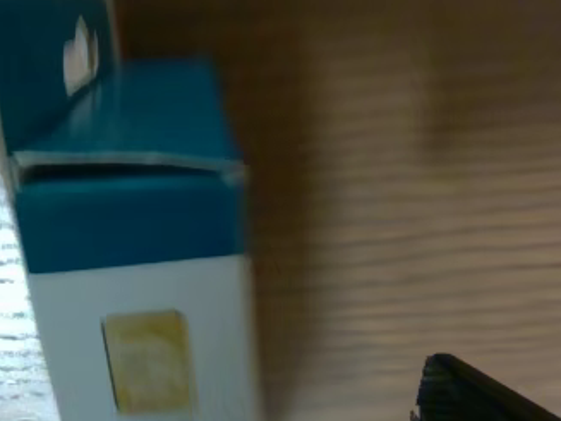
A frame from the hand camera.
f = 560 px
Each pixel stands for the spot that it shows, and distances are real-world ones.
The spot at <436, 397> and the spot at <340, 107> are 6 centimeters apart.
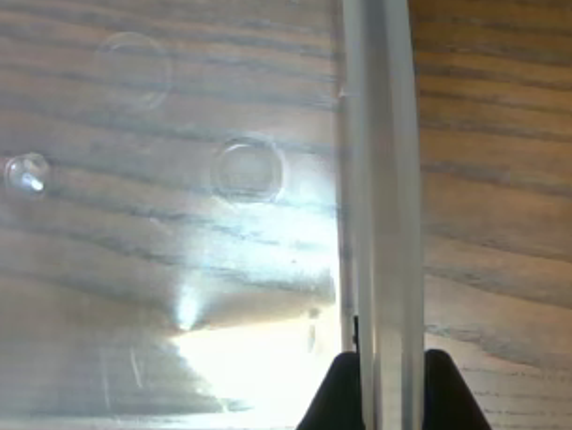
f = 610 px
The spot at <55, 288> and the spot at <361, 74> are 11 centimeters apart.
